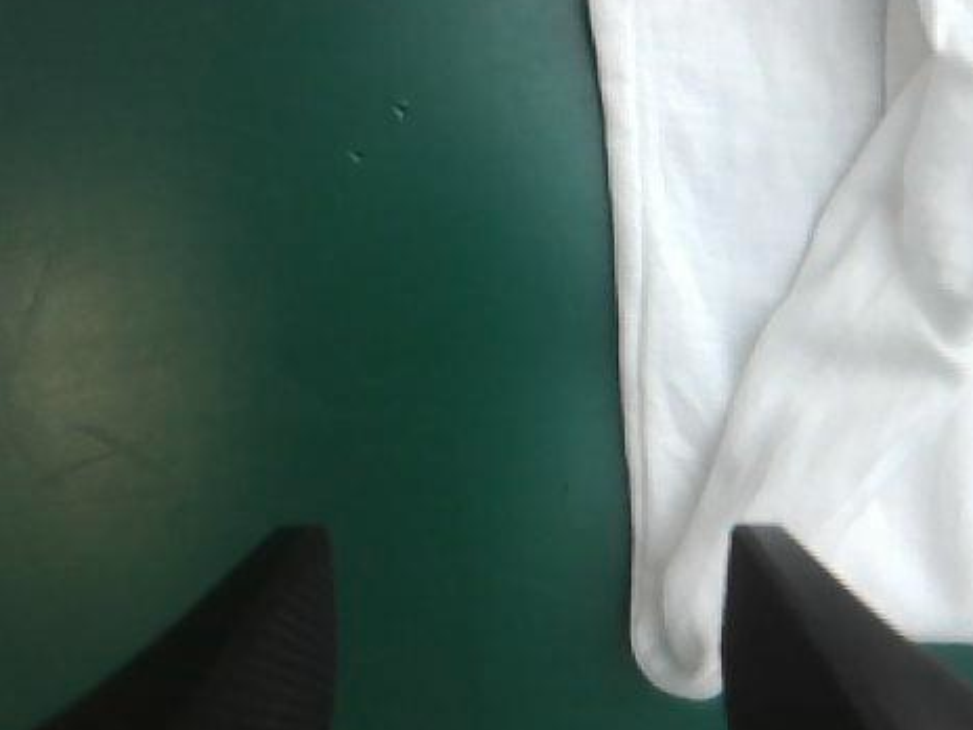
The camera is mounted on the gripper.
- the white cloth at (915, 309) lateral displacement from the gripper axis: Right 0.08 meters
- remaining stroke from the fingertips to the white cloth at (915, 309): 0.09 meters
